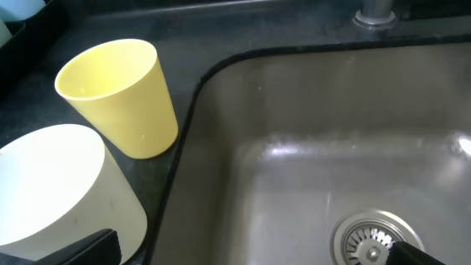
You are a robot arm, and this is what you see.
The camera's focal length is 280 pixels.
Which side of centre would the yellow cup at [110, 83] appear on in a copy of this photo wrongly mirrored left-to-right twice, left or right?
Left
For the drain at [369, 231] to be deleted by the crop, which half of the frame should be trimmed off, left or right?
Right
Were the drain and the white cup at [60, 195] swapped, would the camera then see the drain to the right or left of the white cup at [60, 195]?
Left
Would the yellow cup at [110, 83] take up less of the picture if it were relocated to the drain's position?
Yes
